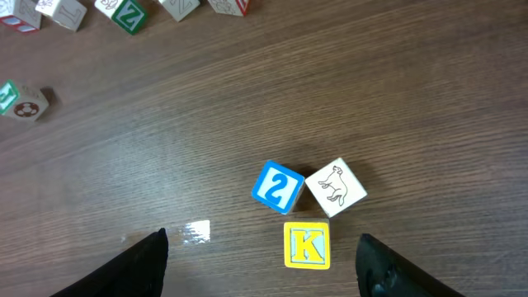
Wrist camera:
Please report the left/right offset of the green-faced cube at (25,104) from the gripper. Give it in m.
0.251 m to the left
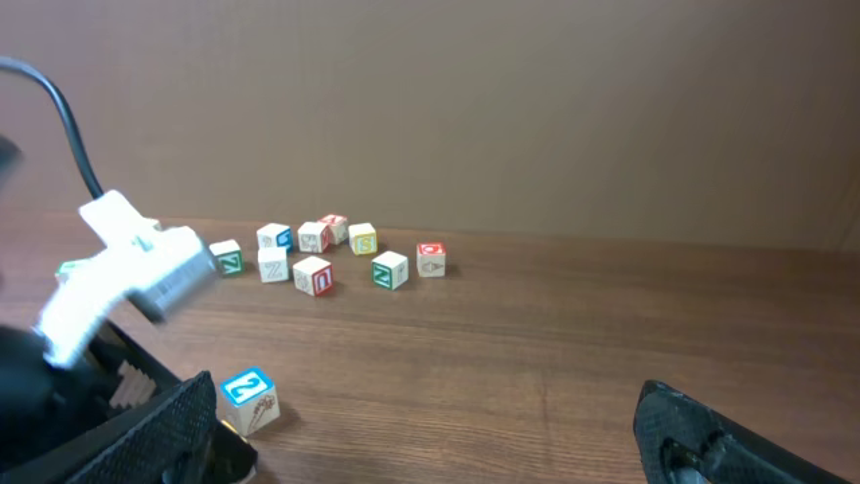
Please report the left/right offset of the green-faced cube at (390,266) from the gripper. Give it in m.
0.041 m to the left
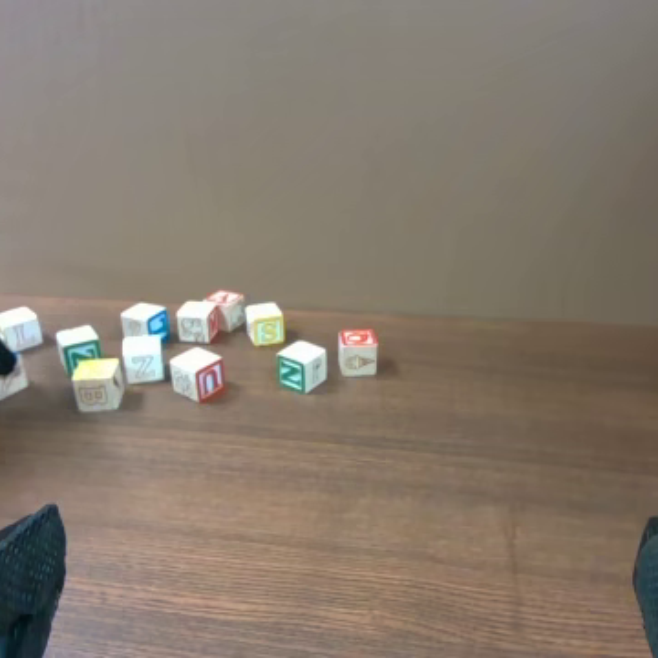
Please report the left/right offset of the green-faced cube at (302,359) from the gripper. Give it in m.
0.042 m to the left
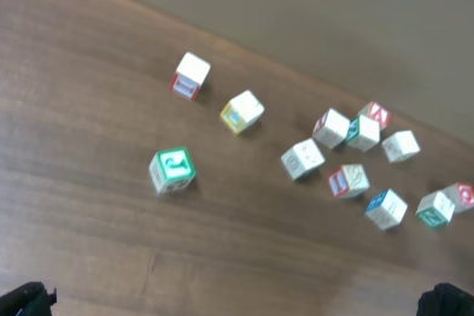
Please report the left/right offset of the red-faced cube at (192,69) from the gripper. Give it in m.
0.053 m to the left
